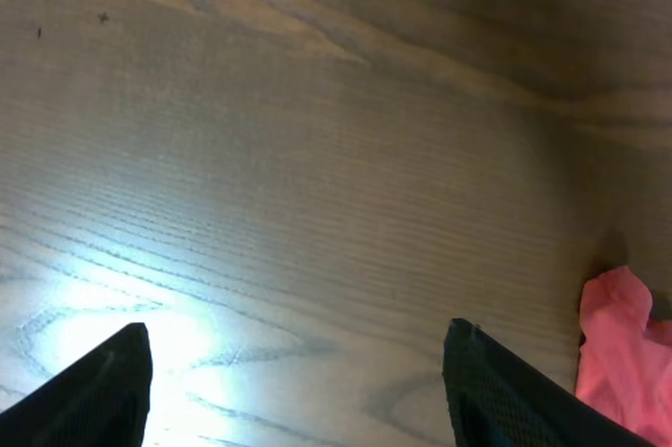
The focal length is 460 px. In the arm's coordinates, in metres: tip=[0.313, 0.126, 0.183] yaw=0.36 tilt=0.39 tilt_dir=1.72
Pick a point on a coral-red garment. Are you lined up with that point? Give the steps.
Coral-red garment: pixel (664, 381)
Spot straight below the gripper: (268, 231)
Offset right in the picture ≈ 0.245 m
Offset up in the picture ≈ -0.090 m
Picture right, in the arm's axes = (cos(yaw), sin(yaw)) = (cos(0.36), sin(0.36)) = (0.936, 0.352)
Picture up, in the arm's axes = (-sin(yaw), cos(yaw)) = (-0.352, 0.936)
Move = offset right · picture right + offset up · picture up = 0.245 · (0.936, 0.352) + (-0.090) · (-0.352, 0.936) = (0.261, 0.002) m
Target = tip + move = (0.313, 0.126) + (0.261, 0.002) = (0.574, 0.128) m
Length of the move = √(0.261² + 0.002²) = 0.261 m
Lined up (within 0.02 m)? 0.261 ≥ 0.02, so no
